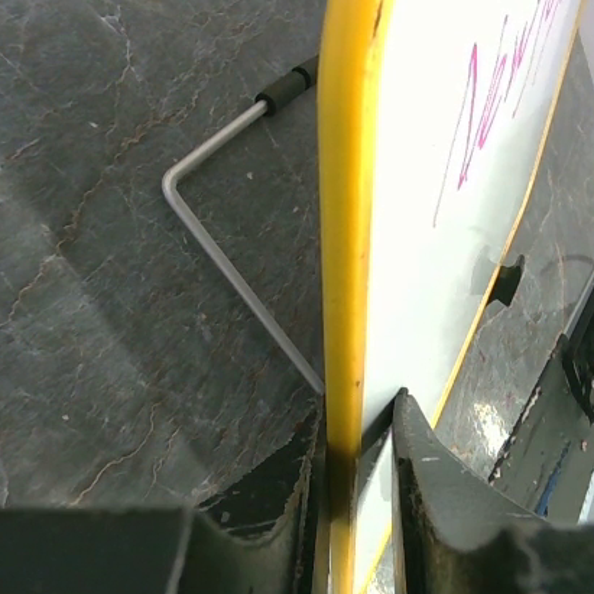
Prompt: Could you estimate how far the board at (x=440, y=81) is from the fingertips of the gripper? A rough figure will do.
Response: ~86 millimetres.

